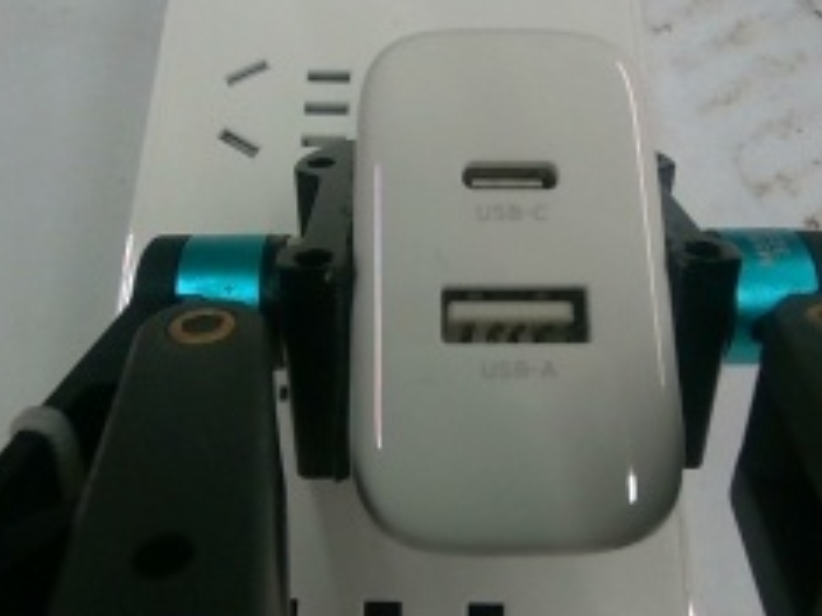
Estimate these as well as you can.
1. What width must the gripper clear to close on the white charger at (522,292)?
3.3 centimeters
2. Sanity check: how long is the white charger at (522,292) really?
5.8 centimeters
